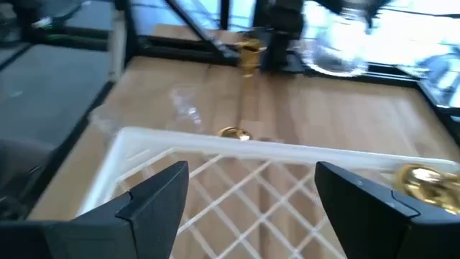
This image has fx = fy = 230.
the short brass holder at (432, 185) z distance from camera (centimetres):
21.3
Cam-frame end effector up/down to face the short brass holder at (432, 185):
down
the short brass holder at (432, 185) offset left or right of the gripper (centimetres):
right 17.2
